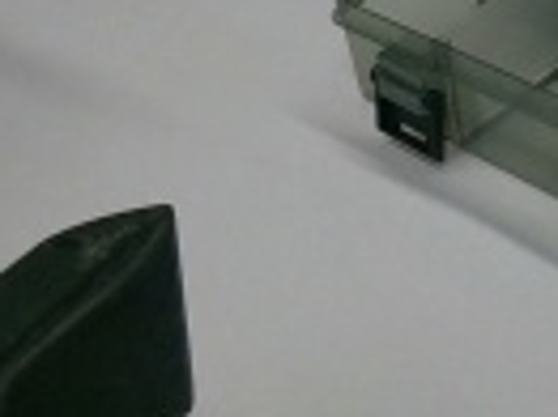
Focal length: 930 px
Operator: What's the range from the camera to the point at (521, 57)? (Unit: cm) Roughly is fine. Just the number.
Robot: 29
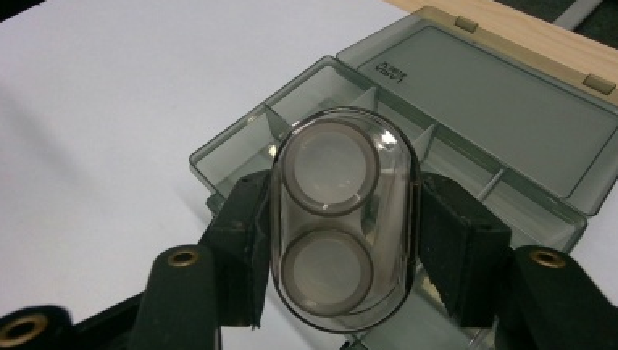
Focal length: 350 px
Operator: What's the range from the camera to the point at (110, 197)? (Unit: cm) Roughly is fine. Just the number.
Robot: 26
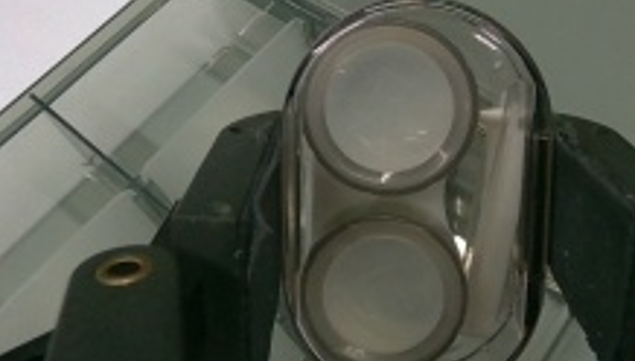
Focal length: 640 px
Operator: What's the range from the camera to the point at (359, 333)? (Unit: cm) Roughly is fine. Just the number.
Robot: 8
